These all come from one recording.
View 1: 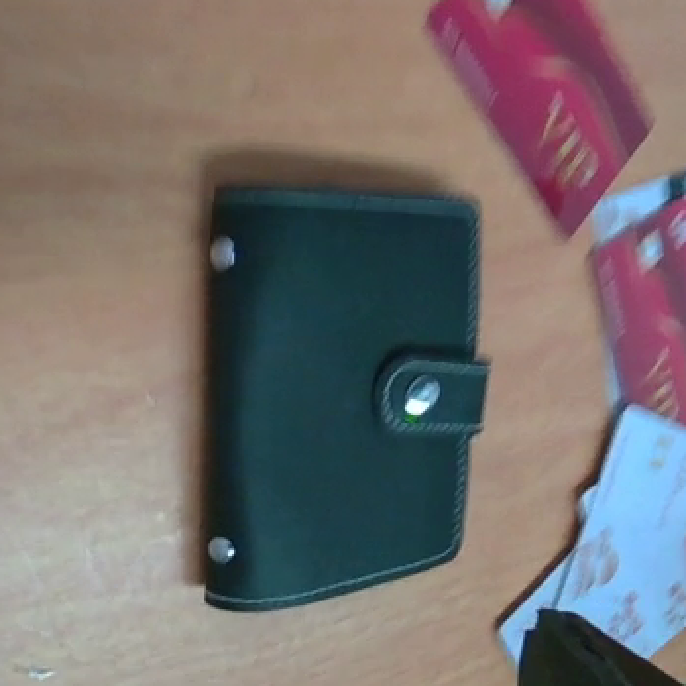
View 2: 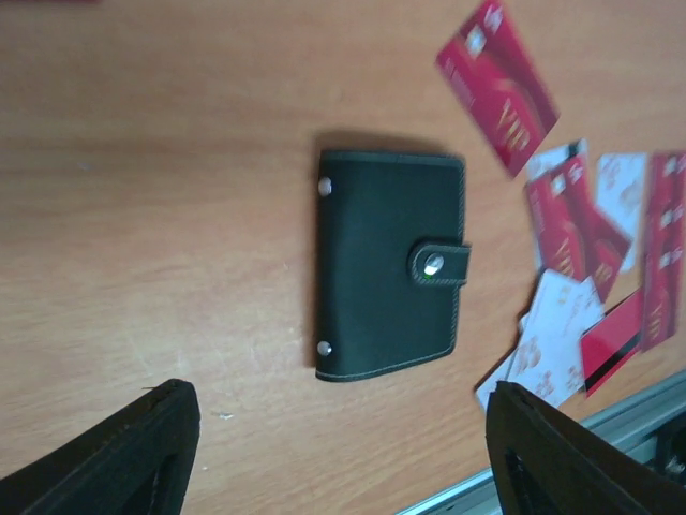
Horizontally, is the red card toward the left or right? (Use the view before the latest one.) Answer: Right
